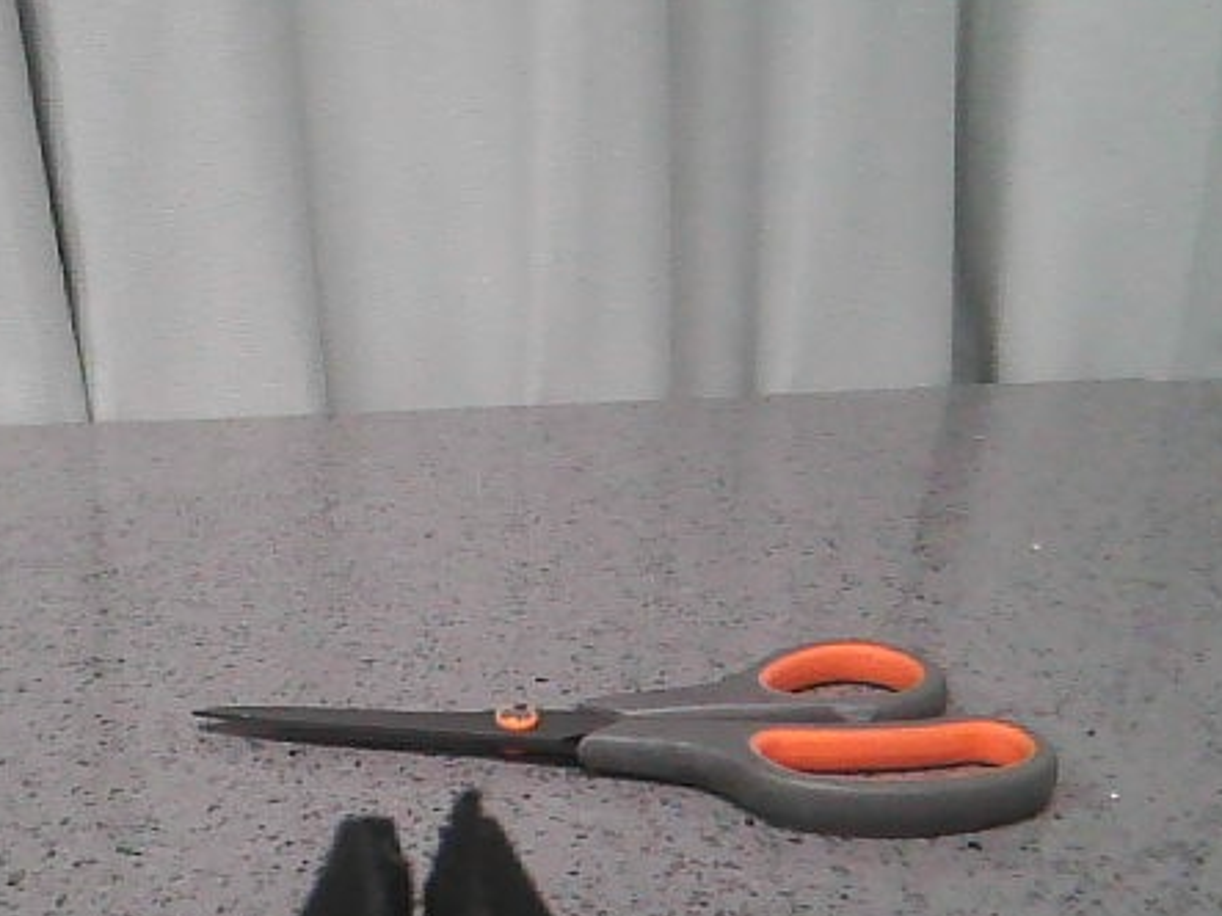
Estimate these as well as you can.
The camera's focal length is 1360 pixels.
[request] From end to end, how long is the scissor handle @ (806, 776)? Use cm. Digits only.
[reply] 9.5
[request] How far off is the scissor handle @ (806, 776) from whoever took this picture? Use cm. Digits only.
[reply] 29.9
